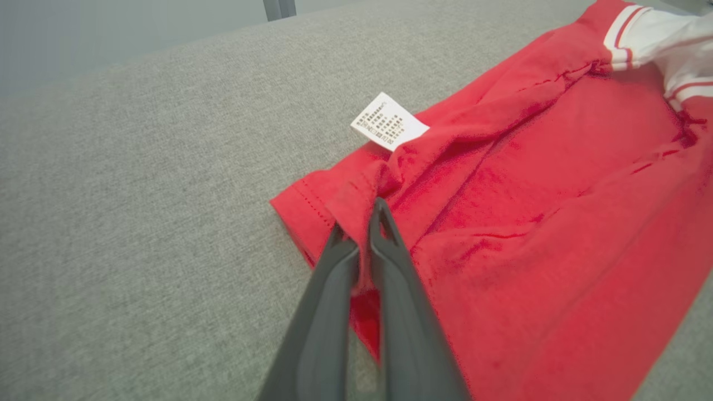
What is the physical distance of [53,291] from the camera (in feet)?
0.376

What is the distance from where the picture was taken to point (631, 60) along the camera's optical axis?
214mm

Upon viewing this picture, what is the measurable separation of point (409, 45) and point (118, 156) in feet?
0.763

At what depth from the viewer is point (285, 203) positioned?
125 mm

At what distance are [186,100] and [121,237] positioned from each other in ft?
0.360

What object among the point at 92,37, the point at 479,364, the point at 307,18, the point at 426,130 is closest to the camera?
the point at 479,364

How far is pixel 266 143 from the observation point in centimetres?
16.6

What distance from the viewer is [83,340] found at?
10.4cm

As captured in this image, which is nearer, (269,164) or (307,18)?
(269,164)

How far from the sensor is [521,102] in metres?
0.163

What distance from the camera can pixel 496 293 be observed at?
0.368 feet

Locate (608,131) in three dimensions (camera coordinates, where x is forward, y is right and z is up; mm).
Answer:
(179, 171, 42)

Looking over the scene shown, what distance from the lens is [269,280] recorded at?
0.391ft

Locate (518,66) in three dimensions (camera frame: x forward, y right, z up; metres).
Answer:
(0.191, 0.116, 0.090)

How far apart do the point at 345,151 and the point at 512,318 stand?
11.5 centimetres

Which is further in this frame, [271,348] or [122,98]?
[122,98]

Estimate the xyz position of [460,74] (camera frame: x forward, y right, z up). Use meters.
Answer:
(0.210, 0.081, 0.092)

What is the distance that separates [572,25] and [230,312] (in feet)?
1.211

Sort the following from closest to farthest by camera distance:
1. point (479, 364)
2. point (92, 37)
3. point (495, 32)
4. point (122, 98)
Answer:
point (479, 364) < point (122, 98) < point (495, 32) < point (92, 37)

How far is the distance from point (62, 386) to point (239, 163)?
11.9cm

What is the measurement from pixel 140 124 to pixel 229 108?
6.0 centimetres

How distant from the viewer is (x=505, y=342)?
0.103 meters

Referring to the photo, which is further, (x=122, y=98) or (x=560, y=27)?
(x=560, y=27)
